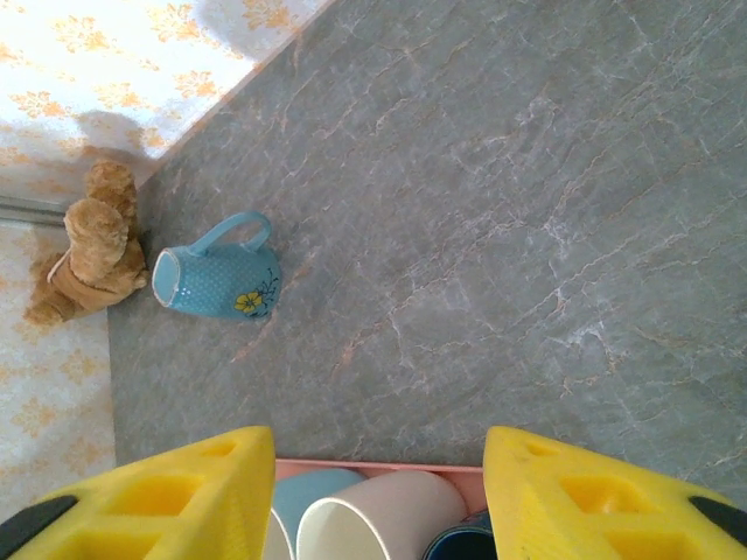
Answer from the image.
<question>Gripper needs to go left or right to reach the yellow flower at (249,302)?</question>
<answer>Left!</answer>
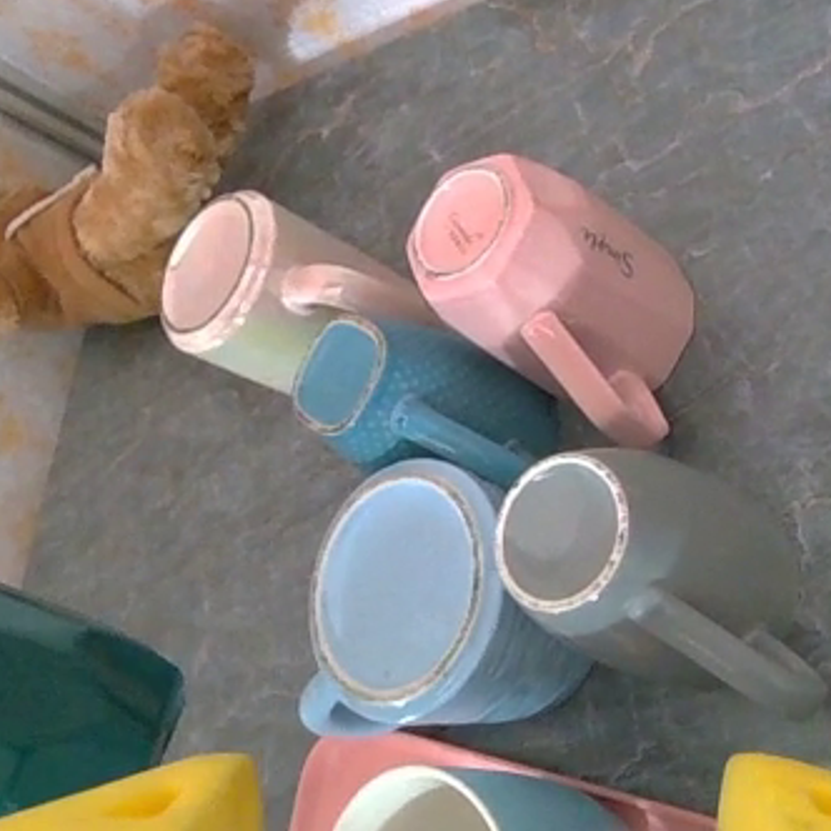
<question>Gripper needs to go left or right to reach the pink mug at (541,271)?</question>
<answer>Right!</answer>
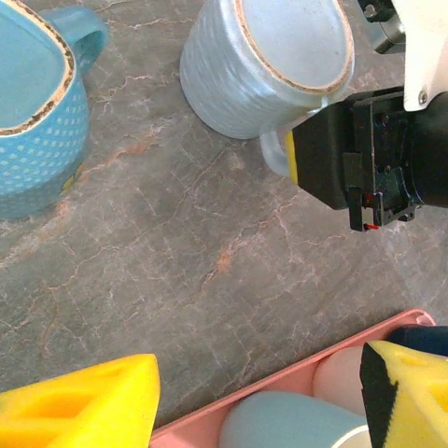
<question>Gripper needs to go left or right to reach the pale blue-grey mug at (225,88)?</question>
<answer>Left!</answer>
